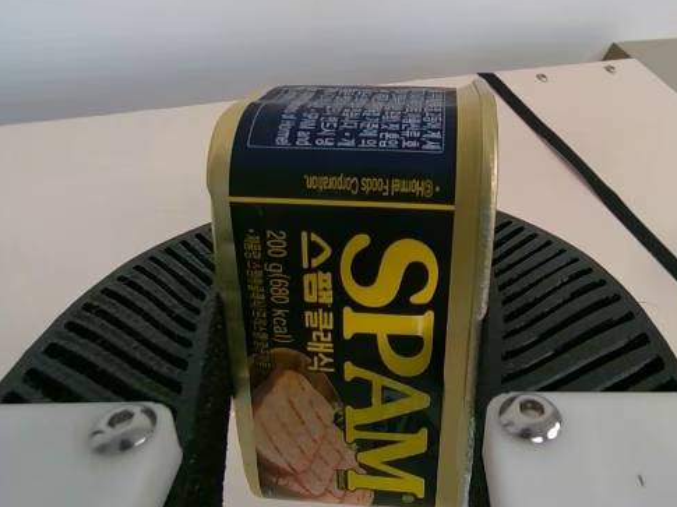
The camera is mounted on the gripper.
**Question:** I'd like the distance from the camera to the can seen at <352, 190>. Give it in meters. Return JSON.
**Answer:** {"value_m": 0.089}

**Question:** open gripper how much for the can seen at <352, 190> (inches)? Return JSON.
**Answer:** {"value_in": 1.8}

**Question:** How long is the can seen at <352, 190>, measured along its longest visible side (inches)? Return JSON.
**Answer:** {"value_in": 3.3}

